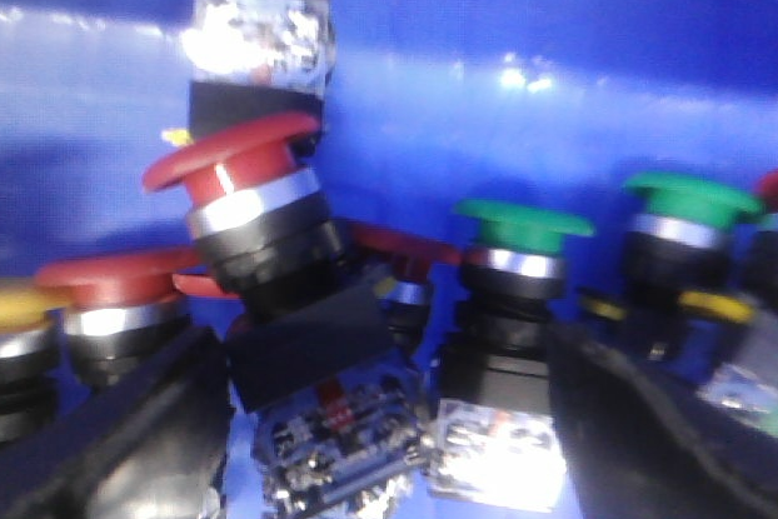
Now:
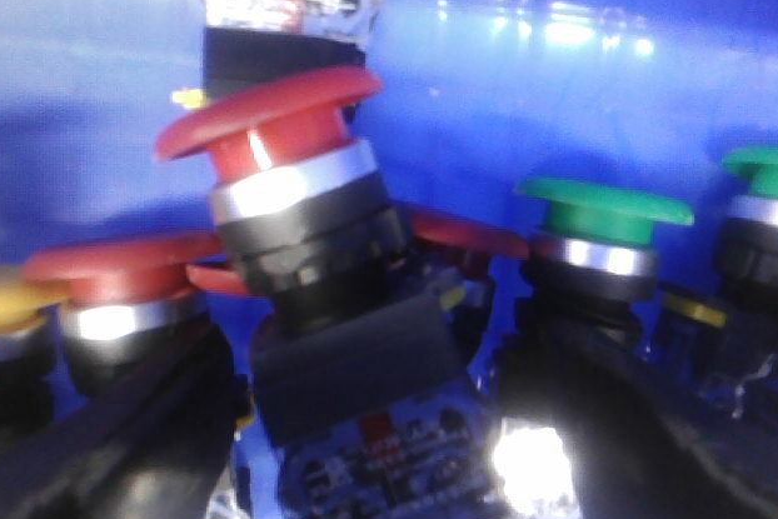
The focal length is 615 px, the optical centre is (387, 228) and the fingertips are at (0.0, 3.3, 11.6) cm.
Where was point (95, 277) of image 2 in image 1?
[94, 284]
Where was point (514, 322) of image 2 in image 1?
[454, 320]
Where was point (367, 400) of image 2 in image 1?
[320, 370]
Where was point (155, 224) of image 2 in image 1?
[144, 241]
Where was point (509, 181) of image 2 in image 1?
[450, 204]
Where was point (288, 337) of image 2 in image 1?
[254, 325]
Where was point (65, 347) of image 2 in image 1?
[69, 344]
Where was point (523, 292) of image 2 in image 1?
[461, 295]
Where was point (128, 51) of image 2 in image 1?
[124, 97]
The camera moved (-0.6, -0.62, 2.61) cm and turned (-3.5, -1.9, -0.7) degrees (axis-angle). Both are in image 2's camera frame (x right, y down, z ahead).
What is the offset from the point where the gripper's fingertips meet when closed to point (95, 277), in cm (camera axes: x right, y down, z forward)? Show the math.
In image 1: (94, 284)
Lens distortion: small
Corrected for the turn = (94, 284) rotated by (3.5, 1.9, 0.7) degrees = (119, 242)
Shift in y = 242 - 277 = -35 px
Pixels from centre = 242 - 228 = 14 px
Depth = (focal length × move down - pixels from centre × move ahead) / shift = (615 × (-0.62) - 14 × 2.61) / (-35) = (-381.3 - 36.54) / (-35) = -417.84 / (-35) = 11.9 cm
Right of the camera = (x - centre x) × depth / focal length = (95 - 387) × 11.9 / 615 = -5.7 cm
Down from the camera = (y - centre y) × depth / focal length = (277 - 228) × 11.9 / 615 = 0.9 cm
From the fingertips = (right, down, depth) - fingertips = (-5.7, 0.9, 11.9) - (0.0, 3.3, 11.6) = (-5.7, -2.4, 0.3) cm
Is that point where the fingertips would close? no
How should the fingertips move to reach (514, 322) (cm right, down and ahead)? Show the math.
In image 1: (454, 320)
Lens distortion: small
Corrected for the turn = (454, 320) rotated by (3.5, 1.9, 0.7) degrees = (473, 283)
Shift in x = 473 - 514 = -41 px
Pixels from centre = 473 - 387 = 86 px
Depth = (focal length × move right - pixels from centre × move ahead) / shift = (615 × (-0.6) - 86 × 2.61) / (-41) = (-369 - 224.46) / (-41) = -593.46 / (-41) = 14.5 cm
Right of the camera = (x - centre x) × depth / focal length = (514 - 387) × 14.5 / 615 = 3.0 cm
Down from the camera = (y - centre y) × depth / focal length = (322 - 228) × 14.5 / 615 = 2.2 cm
From the fingertips = (right, down, depth) - fingertips = (3.0, 2.2, 14.5) - (0.0, 3.3, 11.6) = (3.0, -1.1, 2.9) cm
Is that point where the fingertips would close? no
